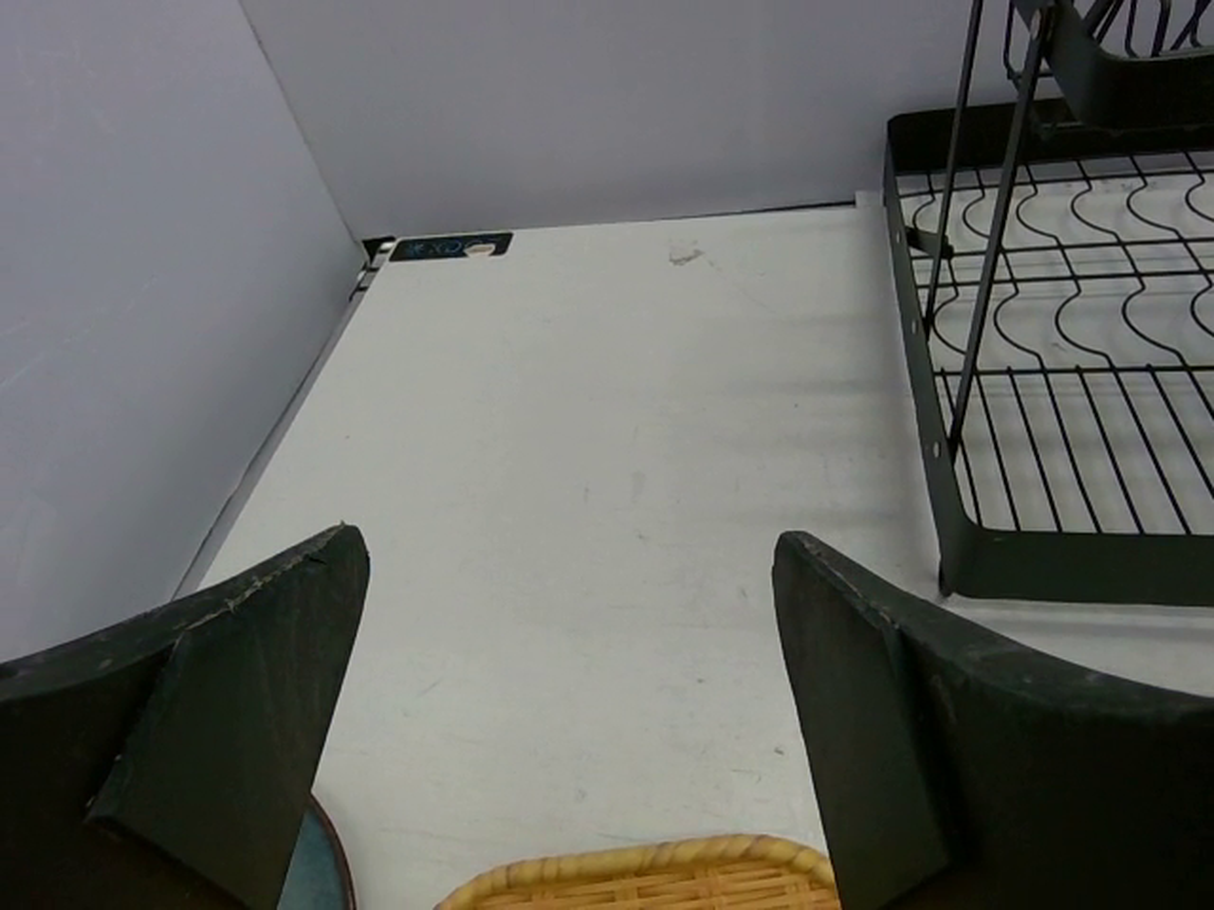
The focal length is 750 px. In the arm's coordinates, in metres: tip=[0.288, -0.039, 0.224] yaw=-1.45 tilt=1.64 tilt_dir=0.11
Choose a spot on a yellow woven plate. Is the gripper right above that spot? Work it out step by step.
Yellow woven plate: pixel (714, 873)
Where the gripper would land: (652, 840)
Error right in the picture ≈ 0.023 m
Error up in the picture ≈ -0.012 m
Picture right, in the arm's axes = (cos(yaw), sin(yaw)) = (cos(-1.45), sin(-1.45)) = (0.121, -0.993)
Picture up, in the arm's axes = (-sin(yaw), cos(yaw)) = (0.993, 0.121)
Move = error right × picture right + error up × picture up = 0.023 × (0.121, -0.993) + (-0.012) × (0.993, 0.121) = (-0.009, -0.024) m
Goal = tip + move = (0.288, -0.039) + (-0.009, -0.024) = (0.279, -0.063) m
Length of the move = √((-0.009)² + (-0.024)²) = 0.026 m
Lined up (within 0.02 m)? 0.026 ≥ 0.02, so no
